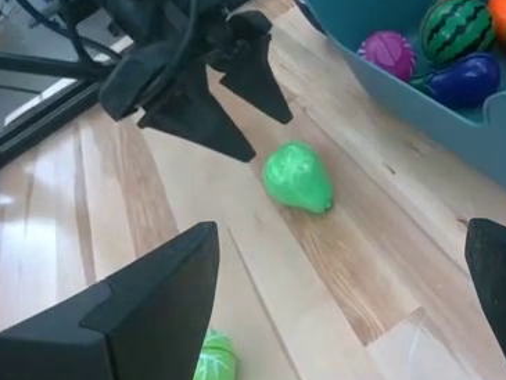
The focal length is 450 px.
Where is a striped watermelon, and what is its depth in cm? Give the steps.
Location: (458, 22)
Edges: (445, 1), (464, 54)
Size in the image = √((464 − 445)² + (54 − 1)²) = 56 px
True size ≈ 4.8 cm
Depth = focal length × true size / size in the image = 450 × 4.8 / 56 = 38.6 cm
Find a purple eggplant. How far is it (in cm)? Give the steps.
Location: (460, 85)
Edges: (450, 64), (469, 107)
Size in the image = √((469 − 450)² + (107 − 64)²) = 47 px
True size ≈ 3.8 cm
Depth = focal length × true size / size in the image = 450 × 3.8 / 47 = 36.4 cm
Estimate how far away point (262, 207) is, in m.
0.390
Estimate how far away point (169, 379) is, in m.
0.077
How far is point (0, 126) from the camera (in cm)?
72.5
